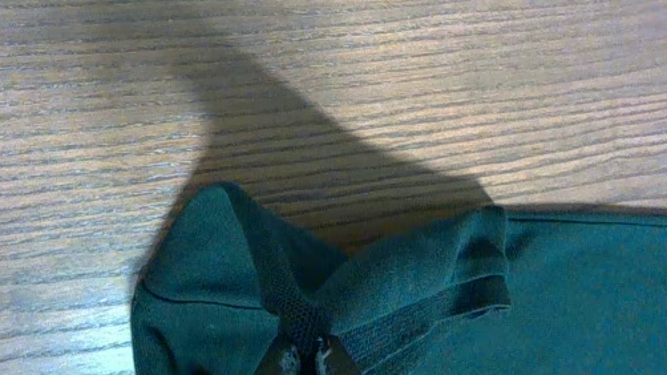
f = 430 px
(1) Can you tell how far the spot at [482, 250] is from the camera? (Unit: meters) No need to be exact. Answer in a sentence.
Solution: Seen from the camera, the spot at [482, 250] lies at a depth of 0.23 m.
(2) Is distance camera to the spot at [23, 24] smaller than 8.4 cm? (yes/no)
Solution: no
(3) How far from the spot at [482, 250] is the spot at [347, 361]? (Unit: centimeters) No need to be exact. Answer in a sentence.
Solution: The segment joining the spot at [347, 361] and the spot at [482, 250] has a length of 17 cm.
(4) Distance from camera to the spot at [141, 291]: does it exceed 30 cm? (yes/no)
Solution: no
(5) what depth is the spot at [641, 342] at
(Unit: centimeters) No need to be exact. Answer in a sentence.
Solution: Looking through the camera, the spot at [641, 342] is about 28 cm away.
